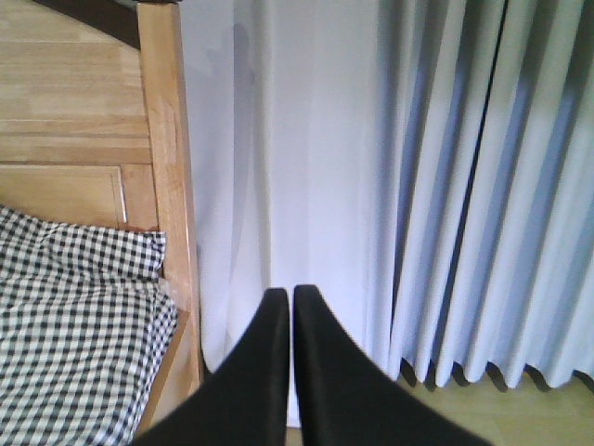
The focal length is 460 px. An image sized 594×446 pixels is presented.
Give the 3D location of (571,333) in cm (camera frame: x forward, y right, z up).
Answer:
(128.7, 78.7, -36.0)

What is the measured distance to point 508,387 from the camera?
1402 millimetres

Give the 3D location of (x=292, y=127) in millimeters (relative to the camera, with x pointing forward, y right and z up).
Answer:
(976, 12, 160)

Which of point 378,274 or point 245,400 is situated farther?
point 378,274

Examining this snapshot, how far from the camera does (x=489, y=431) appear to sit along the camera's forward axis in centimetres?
123.5

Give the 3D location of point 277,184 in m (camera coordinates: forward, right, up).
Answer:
(0.976, -0.019, 0.040)

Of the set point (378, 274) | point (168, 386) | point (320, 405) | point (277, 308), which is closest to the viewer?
point (320, 405)

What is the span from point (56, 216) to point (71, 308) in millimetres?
256

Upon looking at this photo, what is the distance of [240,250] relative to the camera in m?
1.07

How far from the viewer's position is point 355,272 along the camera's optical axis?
41.77 inches

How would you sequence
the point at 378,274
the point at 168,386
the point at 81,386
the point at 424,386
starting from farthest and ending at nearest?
1. the point at 424,386
2. the point at 378,274
3. the point at 168,386
4. the point at 81,386

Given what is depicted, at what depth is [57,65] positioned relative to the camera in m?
0.84

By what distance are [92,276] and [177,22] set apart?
19.55 inches

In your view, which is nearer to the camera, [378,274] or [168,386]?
[168,386]

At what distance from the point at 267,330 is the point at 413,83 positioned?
102.9cm

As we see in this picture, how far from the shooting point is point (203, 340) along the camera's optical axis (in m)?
1.08

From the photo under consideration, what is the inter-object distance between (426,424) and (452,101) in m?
1.10

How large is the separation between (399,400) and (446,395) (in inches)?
57.01

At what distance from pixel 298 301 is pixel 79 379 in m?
0.68

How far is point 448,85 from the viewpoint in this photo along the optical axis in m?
1.03

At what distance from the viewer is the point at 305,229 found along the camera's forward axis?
1043 millimetres

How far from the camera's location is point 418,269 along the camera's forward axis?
121.8cm

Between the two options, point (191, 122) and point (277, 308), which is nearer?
point (277, 308)
